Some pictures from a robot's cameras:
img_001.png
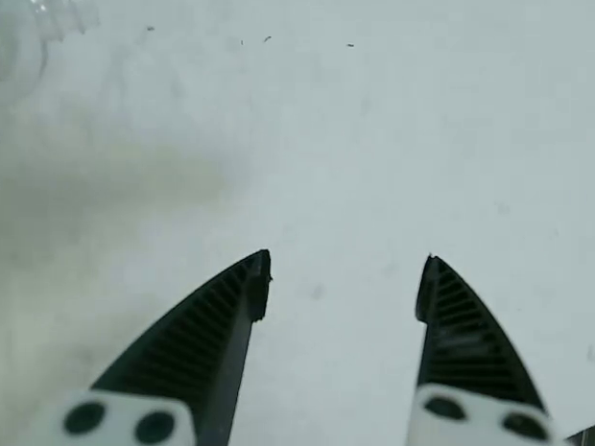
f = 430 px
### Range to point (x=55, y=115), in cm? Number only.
14.4

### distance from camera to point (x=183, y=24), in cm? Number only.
15.8

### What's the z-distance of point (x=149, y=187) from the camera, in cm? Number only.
15.9

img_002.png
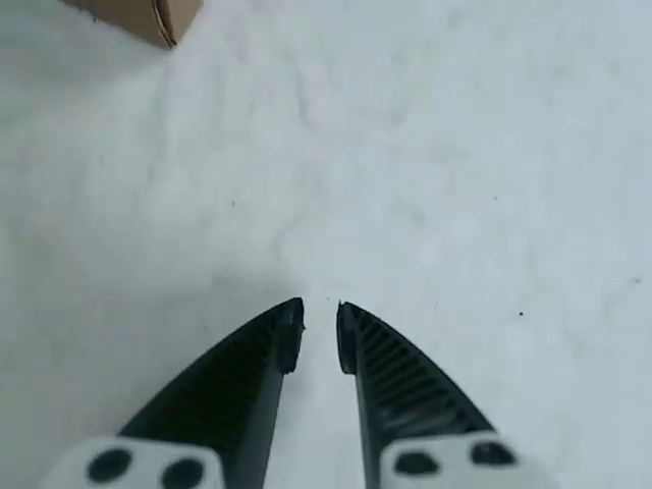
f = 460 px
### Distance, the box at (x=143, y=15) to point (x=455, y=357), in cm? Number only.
16.8

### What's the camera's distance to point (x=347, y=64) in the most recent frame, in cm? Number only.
18.2

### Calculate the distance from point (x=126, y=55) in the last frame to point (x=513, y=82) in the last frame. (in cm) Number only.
15.5

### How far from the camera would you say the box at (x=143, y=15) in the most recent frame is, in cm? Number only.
16.0

